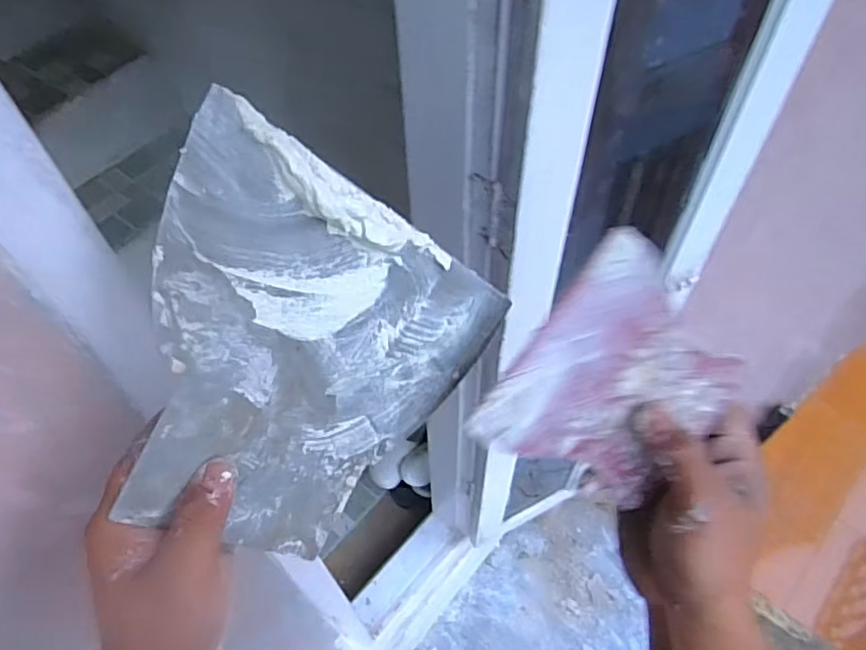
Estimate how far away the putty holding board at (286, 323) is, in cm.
30.2
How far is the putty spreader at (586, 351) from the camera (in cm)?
32.0
